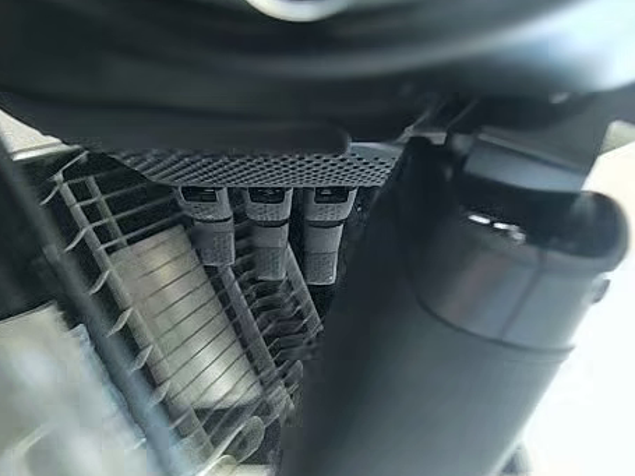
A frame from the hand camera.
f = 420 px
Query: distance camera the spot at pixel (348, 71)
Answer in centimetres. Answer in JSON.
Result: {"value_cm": 5.0}
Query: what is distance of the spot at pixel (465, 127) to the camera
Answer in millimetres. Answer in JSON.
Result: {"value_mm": 54}
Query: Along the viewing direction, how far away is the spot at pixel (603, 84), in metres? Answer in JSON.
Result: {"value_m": 0.052}
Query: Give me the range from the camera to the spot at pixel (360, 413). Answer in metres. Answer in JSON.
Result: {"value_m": 0.063}
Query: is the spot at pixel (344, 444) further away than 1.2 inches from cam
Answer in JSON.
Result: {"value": true}
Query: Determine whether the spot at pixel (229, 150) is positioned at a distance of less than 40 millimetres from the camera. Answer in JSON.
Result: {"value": false}
